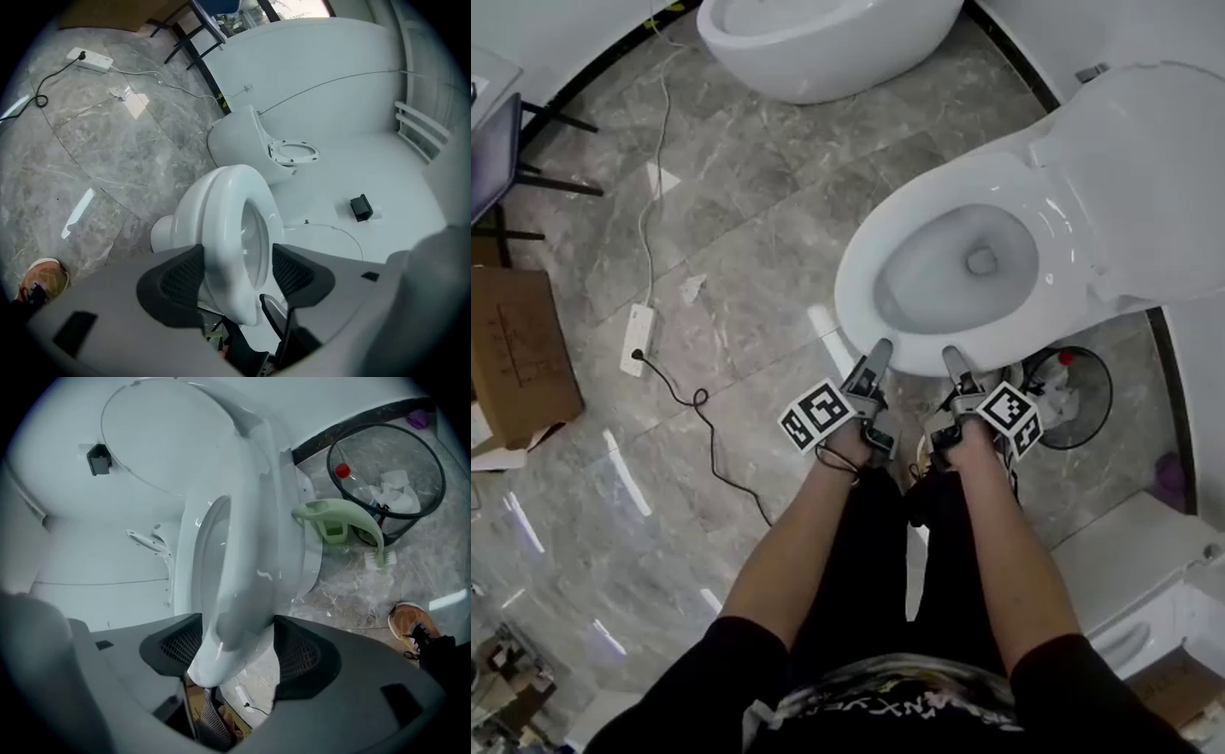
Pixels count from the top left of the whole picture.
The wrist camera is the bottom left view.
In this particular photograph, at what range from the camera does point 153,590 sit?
4.084ft

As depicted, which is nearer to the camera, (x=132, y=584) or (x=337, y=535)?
(x=337, y=535)

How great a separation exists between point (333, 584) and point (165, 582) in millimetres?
1665

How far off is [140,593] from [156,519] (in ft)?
3.150

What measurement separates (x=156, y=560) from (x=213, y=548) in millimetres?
1396

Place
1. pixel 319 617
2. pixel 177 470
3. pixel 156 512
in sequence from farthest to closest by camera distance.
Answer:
pixel 156 512 > pixel 319 617 > pixel 177 470

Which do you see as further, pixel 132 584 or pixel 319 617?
pixel 132 584

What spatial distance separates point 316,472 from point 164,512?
1108 mm

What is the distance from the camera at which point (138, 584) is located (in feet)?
3.750

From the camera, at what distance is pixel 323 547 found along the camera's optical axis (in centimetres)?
36.0

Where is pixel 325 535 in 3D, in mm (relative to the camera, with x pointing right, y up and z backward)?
(308, 88, -315)

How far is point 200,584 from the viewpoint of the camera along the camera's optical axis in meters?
0.291

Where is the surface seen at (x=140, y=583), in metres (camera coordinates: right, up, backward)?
(-1.197, -0.282, -1.164)

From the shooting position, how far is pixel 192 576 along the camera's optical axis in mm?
290

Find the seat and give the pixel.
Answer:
(244,569)

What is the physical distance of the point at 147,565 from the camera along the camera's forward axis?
1240 millimetres

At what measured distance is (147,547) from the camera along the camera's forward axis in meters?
0.862

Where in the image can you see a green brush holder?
(339, 520)

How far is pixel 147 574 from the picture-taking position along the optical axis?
1.232 metres
